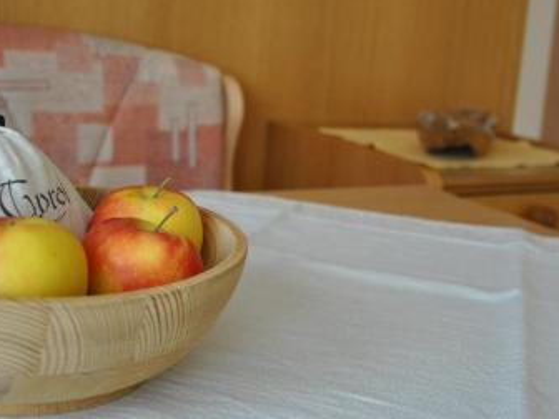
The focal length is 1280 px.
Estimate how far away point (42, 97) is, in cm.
197.6
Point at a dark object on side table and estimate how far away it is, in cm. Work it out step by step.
Pixel: (456, 132)
Edges: (418, 132), (494, 132)
Size in pixels = 494 - 418 = 76 px
Actual size: about 12.9 cm
Depth = focal length * actual size / size in pixels = 1280 * 12.9 / 76 = 217.3 cm
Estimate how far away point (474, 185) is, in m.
2.037
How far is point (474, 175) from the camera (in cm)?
203.7
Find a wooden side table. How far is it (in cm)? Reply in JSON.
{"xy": [504, 190], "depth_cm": 208.6}
